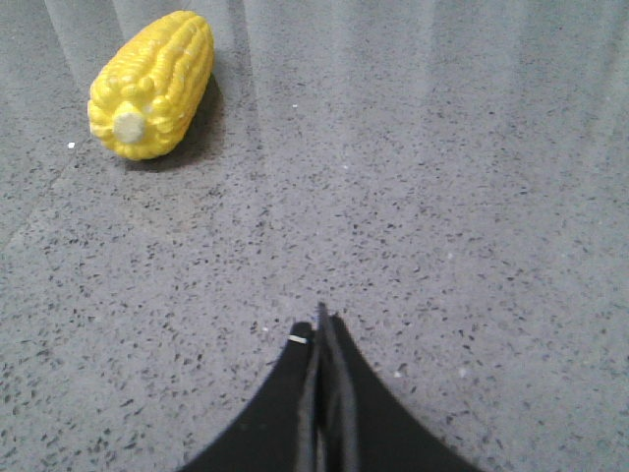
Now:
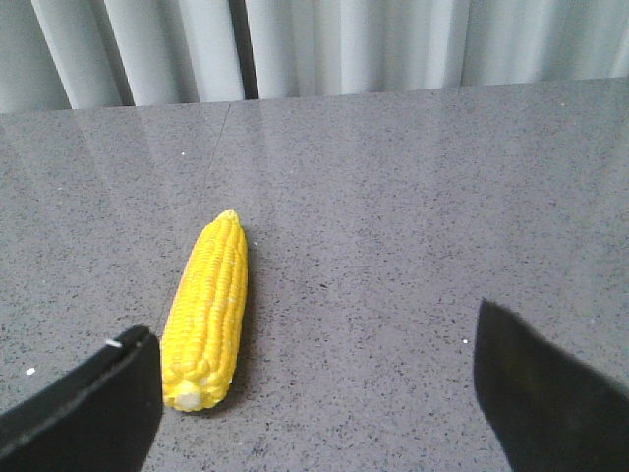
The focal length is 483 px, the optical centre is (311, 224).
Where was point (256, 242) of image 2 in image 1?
[226, 58]
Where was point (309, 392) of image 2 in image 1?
[278, 153]
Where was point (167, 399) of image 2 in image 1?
[104, 132]
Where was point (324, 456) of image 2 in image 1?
[293, 196]
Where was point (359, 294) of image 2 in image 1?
[341, 89]
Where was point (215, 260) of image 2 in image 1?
[172, 23]
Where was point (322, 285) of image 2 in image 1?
[300, 84]
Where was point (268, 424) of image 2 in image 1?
[228, 175]
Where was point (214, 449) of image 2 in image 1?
[161, 193]
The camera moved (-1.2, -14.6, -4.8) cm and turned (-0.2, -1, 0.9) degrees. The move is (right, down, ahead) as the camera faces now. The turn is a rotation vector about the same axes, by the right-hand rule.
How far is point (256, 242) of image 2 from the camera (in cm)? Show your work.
Match in image 1: (226, 58)
Lens distortion: small
With the camera's turn undone = (226, 58) rotated by (0.2, 1, -0.9) degrees = (232, 58)
Shift in y = 58 - 242 = -184 px
Pixels from centre = 58 - 224 = -166 px
Depth = (focal length * move down - pixels from centre * move ahead) / shift = (483 * (-14.6) - (-166) * (-4.8)) / (-184) = (-7051.8 - 796.8) / (-184) = -7848.6 / (-184) = 42.7 cm
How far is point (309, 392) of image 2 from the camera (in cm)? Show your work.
Match in image 1: (278, 153)
Lens distortion: small
With the camera's turn undone = (278, 153) rotated by (0.2, 1, -0.9) degrees = (285, 152)
Shift in y = 152 - 392 = -240 px
Pixels from centre = 152 - 224 = -72 px
Depth = (focal length * move down - pixels from centre * move ahead) / shift = (483 * (-14.6) - (-72) * (-4.8)) / (-240) = (-7051.8 - 345.6) / (-240) = -7397.4 / (-240) = 30.8 cm
